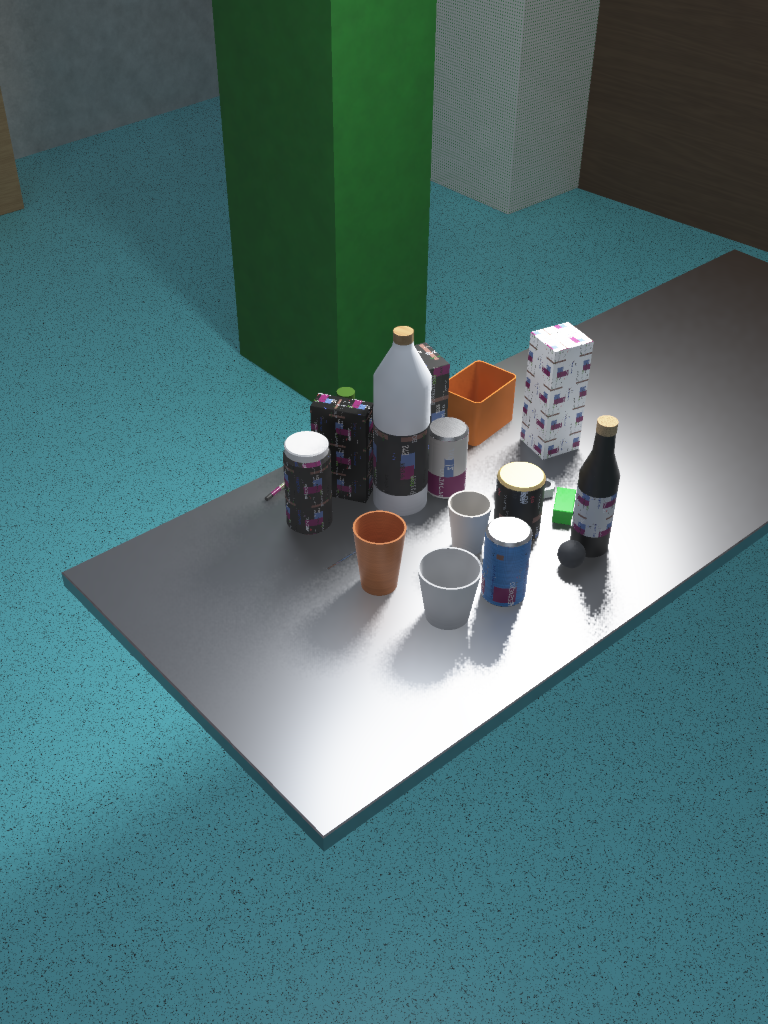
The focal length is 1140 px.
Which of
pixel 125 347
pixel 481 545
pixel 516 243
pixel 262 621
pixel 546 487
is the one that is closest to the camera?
pixel 262 621

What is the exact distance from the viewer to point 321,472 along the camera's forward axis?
1720 mm

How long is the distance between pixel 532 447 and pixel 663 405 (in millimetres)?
294

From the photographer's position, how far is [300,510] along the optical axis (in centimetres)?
175.6

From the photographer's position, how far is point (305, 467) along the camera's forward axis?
67.09 inches

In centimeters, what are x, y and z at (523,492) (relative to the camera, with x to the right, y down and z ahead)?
(20.9, -2.9, 171.0)

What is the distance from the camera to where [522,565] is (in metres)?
1.618

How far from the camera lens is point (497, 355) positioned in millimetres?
3665

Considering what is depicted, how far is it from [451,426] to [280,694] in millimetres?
535

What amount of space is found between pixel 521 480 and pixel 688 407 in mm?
524

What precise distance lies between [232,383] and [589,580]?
203.0 centimetres

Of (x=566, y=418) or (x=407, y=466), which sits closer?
(x=407, y=466)

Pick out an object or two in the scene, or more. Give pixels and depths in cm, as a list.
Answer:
- cup (379, 556): 162.2 cm
- bottle (401, 427): 172.4 cm

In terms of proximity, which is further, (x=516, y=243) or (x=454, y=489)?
(x=516, y=243)

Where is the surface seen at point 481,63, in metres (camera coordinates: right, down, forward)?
(0.367, -1.686, 4.296)

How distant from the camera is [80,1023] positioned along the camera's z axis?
1926mm

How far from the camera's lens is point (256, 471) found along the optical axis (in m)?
3.162

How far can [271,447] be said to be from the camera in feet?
10.673
